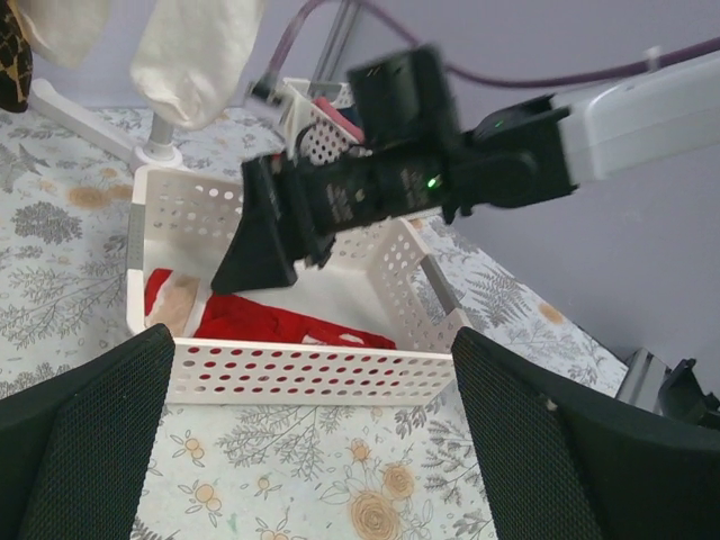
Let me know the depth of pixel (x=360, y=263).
587 millimeters or so.

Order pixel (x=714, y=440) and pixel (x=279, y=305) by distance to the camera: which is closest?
That would be pixel (x=714, y=440).

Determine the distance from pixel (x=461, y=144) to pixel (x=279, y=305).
Just about 241 millimeters.

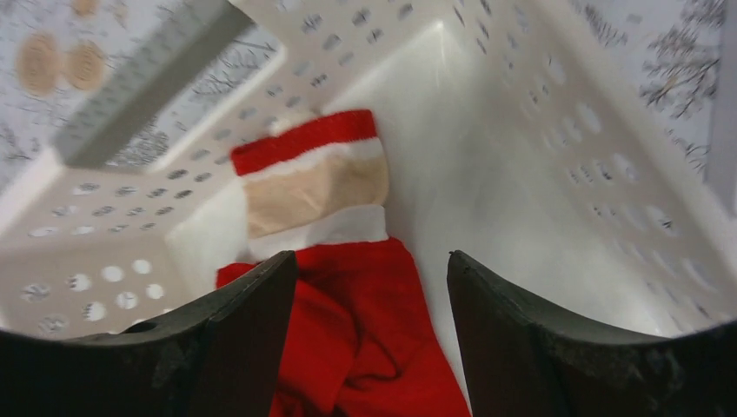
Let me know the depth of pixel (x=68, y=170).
127 millimeters or so.

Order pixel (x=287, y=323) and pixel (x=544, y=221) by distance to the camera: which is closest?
That would be pixel (x=287, y=323).

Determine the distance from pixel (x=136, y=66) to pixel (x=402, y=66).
Just about 105 millimeters.

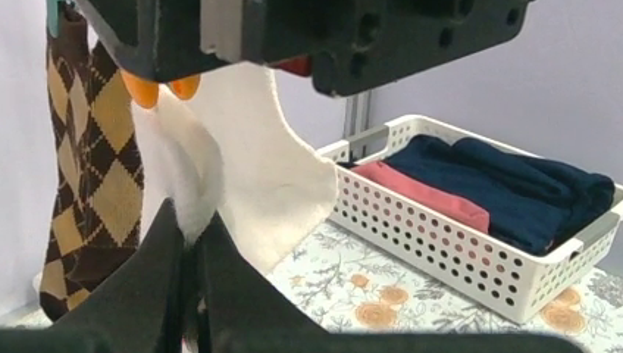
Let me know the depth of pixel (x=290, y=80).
850 millimeters or so.

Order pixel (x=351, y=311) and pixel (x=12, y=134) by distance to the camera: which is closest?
That would be pixel (x=12, y=134).

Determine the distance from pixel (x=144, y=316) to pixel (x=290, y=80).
Just about 783 millimeters.

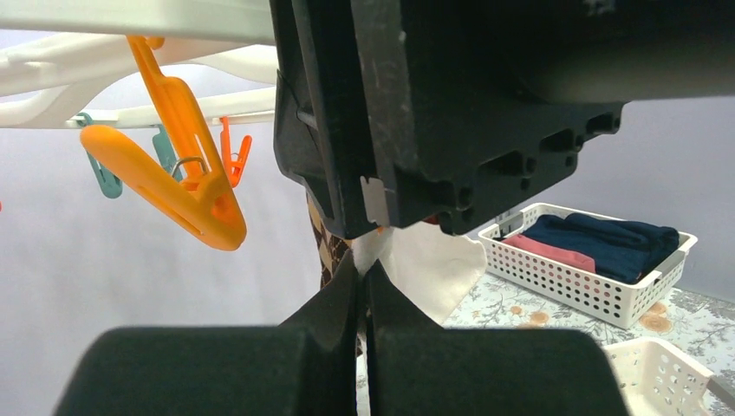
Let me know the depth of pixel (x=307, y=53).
67 millimeters or so.

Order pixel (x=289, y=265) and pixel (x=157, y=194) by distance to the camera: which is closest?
That would be pixel (x=157, y=194).

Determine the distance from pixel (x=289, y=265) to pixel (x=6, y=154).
Just about 366 millimeters.

